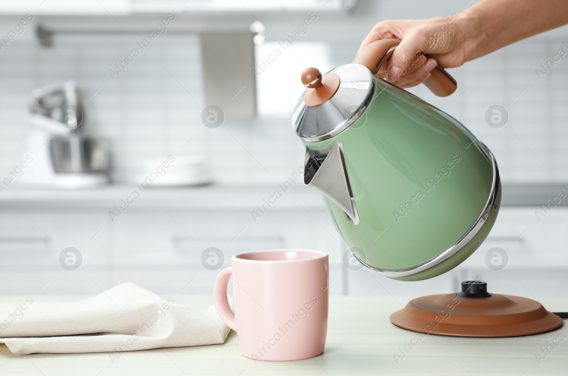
The real width of the pink ceramic mug is roughly 112 millimetres.
The chrome kettle lid measures 91 millimetres across.
The estimated depth of the chrome trim band at pixel [458, 243] from the camera is 729 millimetres.
